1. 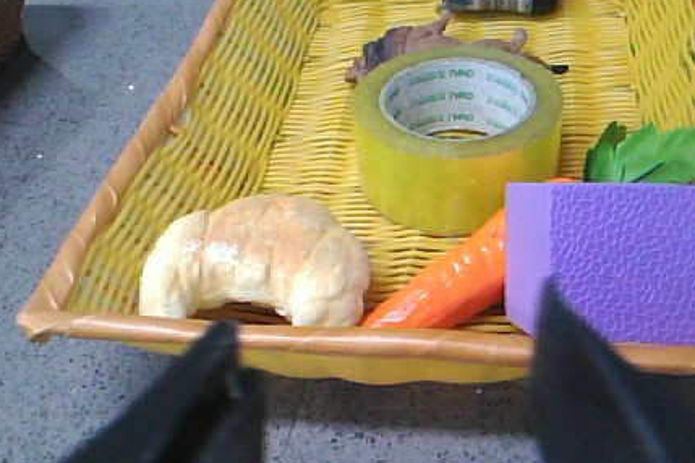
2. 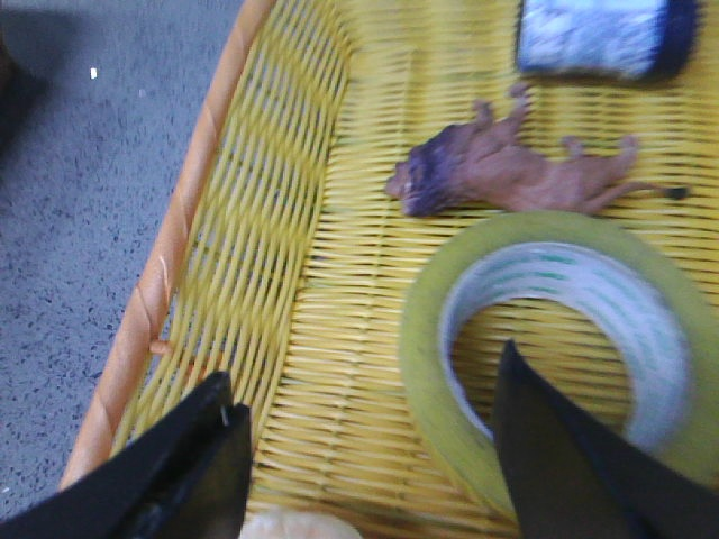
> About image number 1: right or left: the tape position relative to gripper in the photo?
right
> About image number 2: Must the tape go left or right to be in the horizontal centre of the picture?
left
